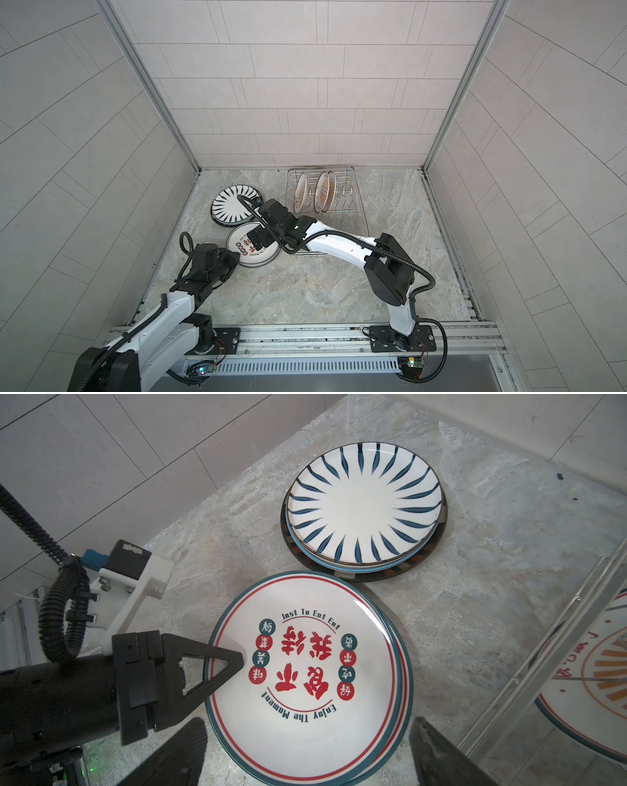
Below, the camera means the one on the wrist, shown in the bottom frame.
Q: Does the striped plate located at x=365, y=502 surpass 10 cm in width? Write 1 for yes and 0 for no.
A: 1
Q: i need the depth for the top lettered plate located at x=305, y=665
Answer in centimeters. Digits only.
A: 24.2
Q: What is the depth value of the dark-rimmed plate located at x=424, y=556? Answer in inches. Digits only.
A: 10.4
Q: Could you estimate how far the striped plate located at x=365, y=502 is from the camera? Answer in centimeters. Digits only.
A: 30.7
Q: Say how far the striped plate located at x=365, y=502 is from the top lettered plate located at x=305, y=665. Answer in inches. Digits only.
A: 8.8
